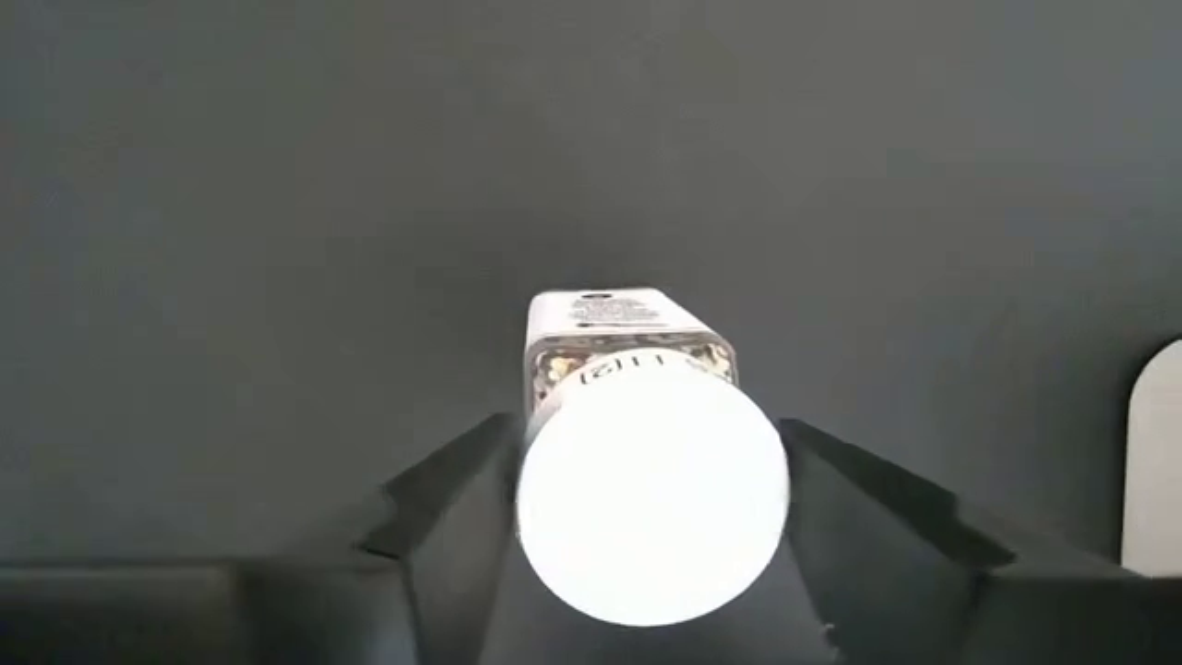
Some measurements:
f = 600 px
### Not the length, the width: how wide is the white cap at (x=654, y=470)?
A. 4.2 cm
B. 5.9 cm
A. 4.2 cm

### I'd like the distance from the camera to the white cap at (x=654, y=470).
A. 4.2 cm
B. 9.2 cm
B. 9.2 cm

